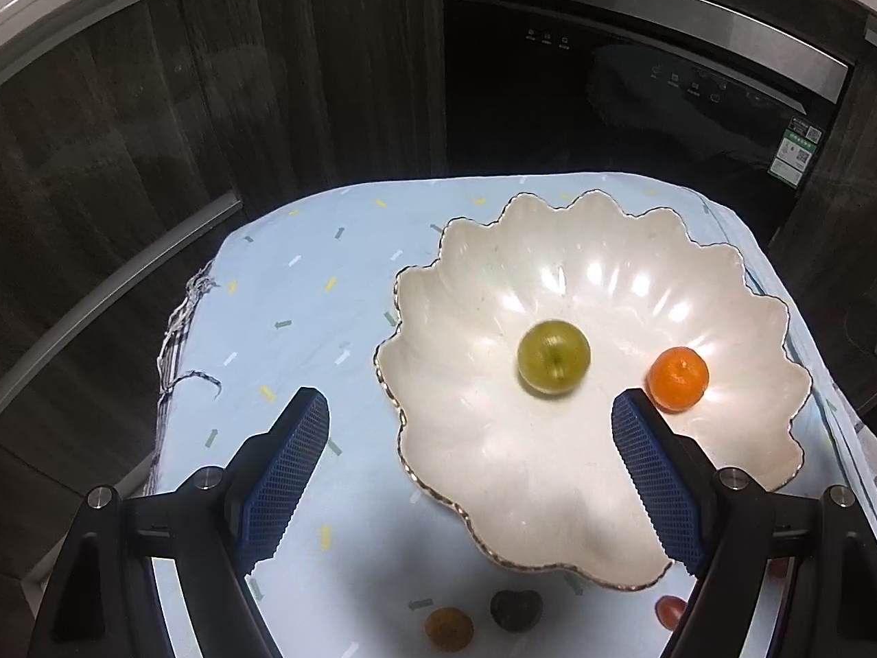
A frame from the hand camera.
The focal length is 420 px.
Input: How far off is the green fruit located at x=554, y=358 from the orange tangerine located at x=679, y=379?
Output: 8.8 cm
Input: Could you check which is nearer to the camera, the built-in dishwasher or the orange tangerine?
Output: The orange tangerine
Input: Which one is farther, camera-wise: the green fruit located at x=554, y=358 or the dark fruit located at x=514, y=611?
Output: The green fruit
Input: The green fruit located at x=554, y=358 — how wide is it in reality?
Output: 4.7 cm
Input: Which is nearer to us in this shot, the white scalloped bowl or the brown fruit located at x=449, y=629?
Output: The brown fruit
